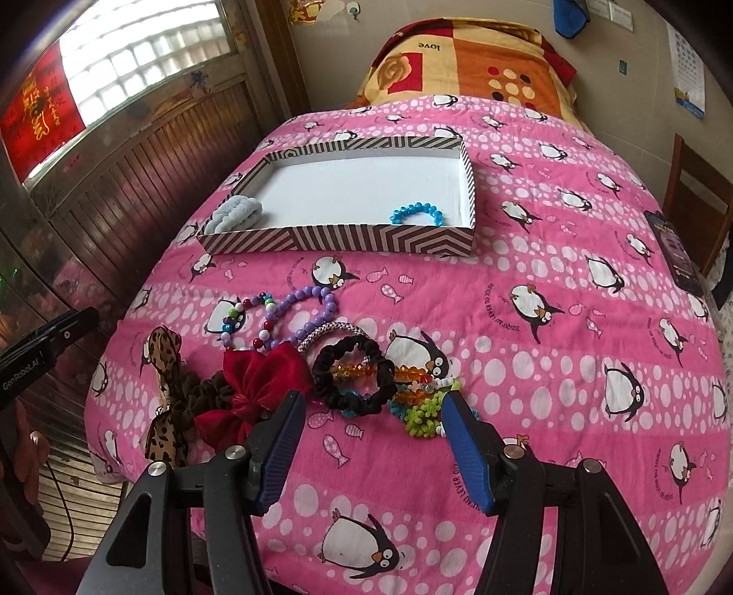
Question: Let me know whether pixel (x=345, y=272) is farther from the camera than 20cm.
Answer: yep

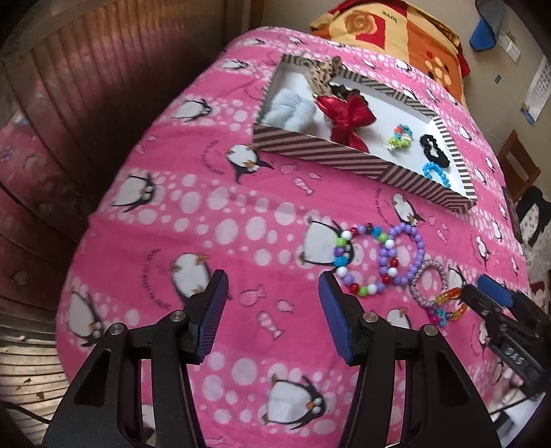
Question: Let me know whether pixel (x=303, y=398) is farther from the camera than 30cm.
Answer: nope

